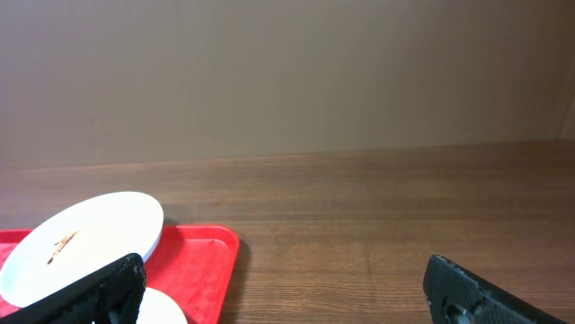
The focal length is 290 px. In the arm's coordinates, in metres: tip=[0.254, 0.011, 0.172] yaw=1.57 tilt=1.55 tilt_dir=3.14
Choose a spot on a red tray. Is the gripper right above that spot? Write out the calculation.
Red tray: pixel (190, 262)
Where the gripper would land: below the image
Gap right in the image ≈ -0.130 m
Gap up in the image ≈ 0.197 m
Image right, in the arm's axes = (cos(yaw), sin(yaw)) = (cos(1.57), sin(1.57)) = (0.001, 1.000)
Image up, in the arm's axes = (-sin(yaw), cos(yaw)) = (-1.000, 0.001)
Move = gap right × image right + gap up × image up = -0.130 × (0.001, 1.000) + 0.197 × (-1.000, 0.001) = (-0.197, -0.130) m
Target = tip + move = (0.254, 0.011) + (-0.197, -0.130) = (0.057, -0.119) m
Length of the move = √((-0.197)² + (-0.130)²) = 0.236 m
Lined up (within 0.02 m)? 0.236 ≥ 0.02, so no
